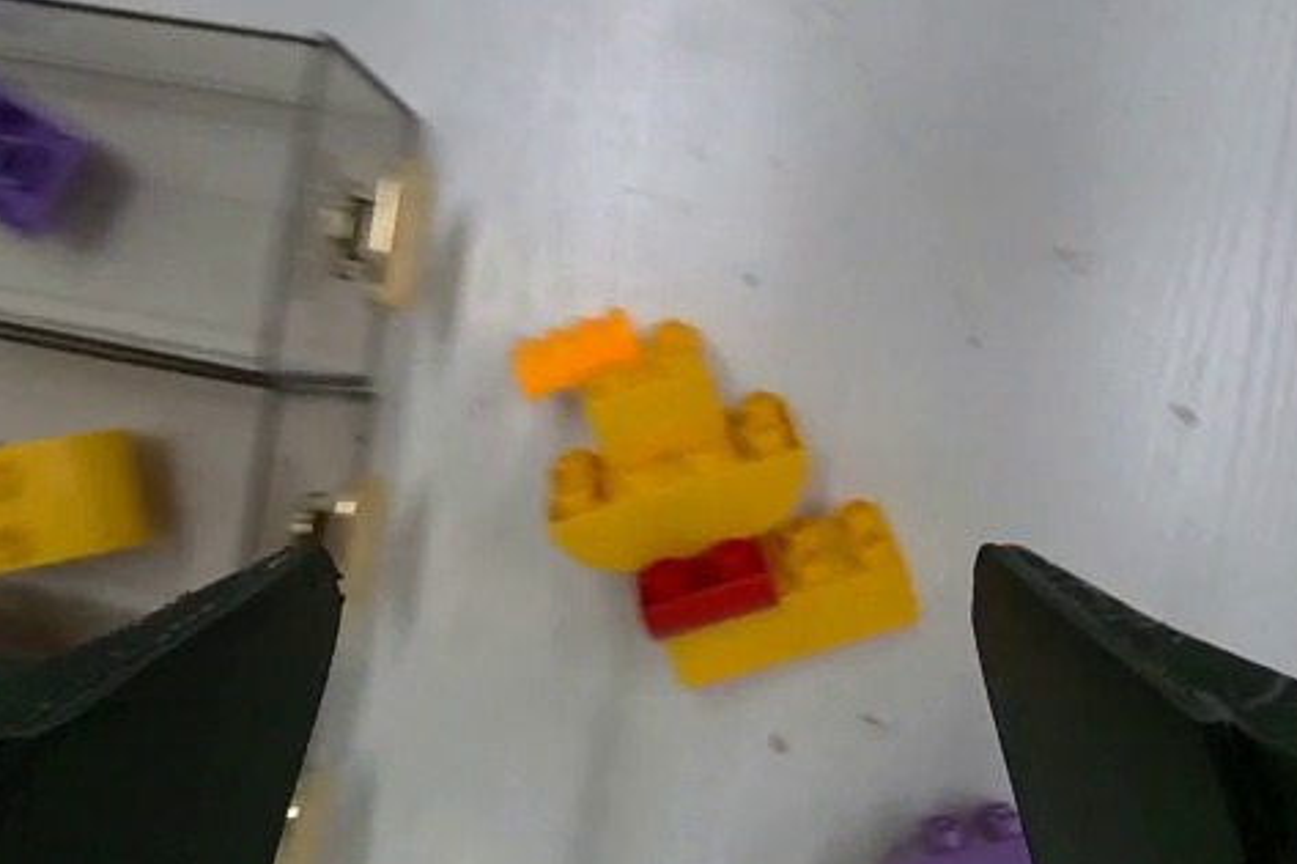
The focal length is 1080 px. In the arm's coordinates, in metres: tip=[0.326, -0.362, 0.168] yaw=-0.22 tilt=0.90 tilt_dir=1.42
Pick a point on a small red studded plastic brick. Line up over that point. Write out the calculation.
Small red studded plastic brick: at (725, 580)
Where the gripper would land: (701, 526)
Error right in the picture ≈ 0.006 m
Error up in the picture ≈ -0.012 m
Picture right, in the arm's axes = (cos(yaw), sin(yaw)) = (cos(-0.22), sin(-0.22)) = (0.976, -0.218)
Picture up, in the arm's axes = (-sin(yaw), cos(yaw)) = (0.218, 0.976)
Move = error right × picture right + error up × picture up = 0.006 × (0.976, -0.218) + (-0.012) × (0.218, 0.976) = (0.003, -0.013) m
Goal = tip + move = (0.326, -0.362) + (0.003, -0.013) = (0.329, -0.375) m
Distance to move = √(0.003² + (-0.013)²) = 0.013 m
Lined up before the move (within 0.02 m)? 0.013 < 0.02, so yes
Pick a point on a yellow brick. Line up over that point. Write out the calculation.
Yellow brick: at (615, 519)
Where the gripper would land: (701, 526)
Error right in the picture ≈ -0.020 m
Error up in the picture ≈ 0.002 m
Picture right, in the arm's axes = (cos(yaw), sin(yaw)) = (cos(-0.22), sin(-0.22)) = (0.976, -0.218)
Picture up, in the arm's axes = (-sin(yaw), cos(yaw)) = (0.218, 0.976)
Move = error right × picture right + error up × picture up = -0.020 × (0.976, -0.218) + 0.002 × (0.218, 0.976) = (-0.019, 0.006) m
Goal = tip + move = (0.326, -0.362) + (-0.019, 0.006) = (0.307, -0.356) m
Distance to move = √((-0.019)² + 0.006²) = 0.01992 m
Lined up before the move (within 0.02 m)? 0.01992 < 0.02, so yes
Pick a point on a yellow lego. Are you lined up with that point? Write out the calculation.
Yellow lego: at (37, 503)
Where the gripper would land: (701, 526)
Error right in the picture ≈ -0.169 m
Error up in the picture ≈ 0.006 m
Picture right, in the arm's axes = (cos(yaw), sin(yaw)) = (cos(-0.22), sin(-0.22)) = (0.976, -0.218)
Picture up, in the arm's axes = (-sin(yaw), cos(yaw)) = (0.218, 0.976)
Move = error right × picture right + error up × picture up = -0.169 × (0.976, -0.218) + 0.006 × (0.218, 0.976) = (-0.164, 0.043) m
Goal = tip + move = (0.326, -0.362) + (-0.164, 0.043) = (0.162, -0.319) m
Distance to move = √((-0.164)² + 0.043²) = 0.170 m
Lined up (within 0.02 m)? 0.170 ≥ 0.02, so no
